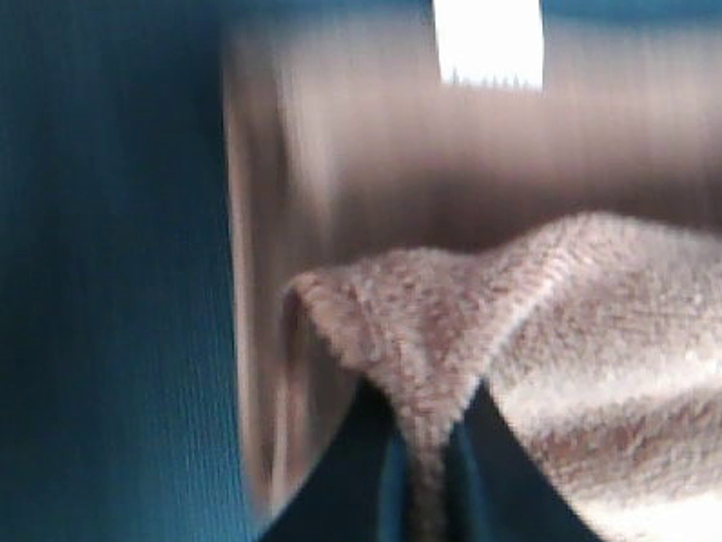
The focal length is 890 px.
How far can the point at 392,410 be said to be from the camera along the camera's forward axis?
105mm

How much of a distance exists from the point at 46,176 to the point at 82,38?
2.7 cm

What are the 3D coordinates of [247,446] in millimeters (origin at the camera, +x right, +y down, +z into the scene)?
(-22, 34, 182)

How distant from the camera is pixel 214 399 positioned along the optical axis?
180mm

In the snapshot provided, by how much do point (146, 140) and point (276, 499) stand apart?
75 mm

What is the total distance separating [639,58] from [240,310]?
109mm

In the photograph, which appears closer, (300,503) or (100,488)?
(300,503)

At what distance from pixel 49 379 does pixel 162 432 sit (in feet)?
0.075

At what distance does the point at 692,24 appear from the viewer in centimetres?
20.9

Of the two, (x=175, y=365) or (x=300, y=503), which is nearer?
(x=300, y=503)

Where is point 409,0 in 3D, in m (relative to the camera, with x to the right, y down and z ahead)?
(0.010, -0.058, 0.187)

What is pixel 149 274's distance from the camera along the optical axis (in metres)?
0.175

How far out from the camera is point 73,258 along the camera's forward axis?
0.558 ft

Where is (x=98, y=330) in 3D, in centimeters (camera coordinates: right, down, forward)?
(-4.9, 1.1, 17.3)

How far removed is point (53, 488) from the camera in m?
0.172

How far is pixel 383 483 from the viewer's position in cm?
8.9

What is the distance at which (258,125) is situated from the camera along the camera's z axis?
6.99 inches

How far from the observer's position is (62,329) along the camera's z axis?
170 millimetres

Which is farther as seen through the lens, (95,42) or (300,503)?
(95,42)

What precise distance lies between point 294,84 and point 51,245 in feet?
0.181

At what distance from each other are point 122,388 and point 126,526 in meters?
0.026
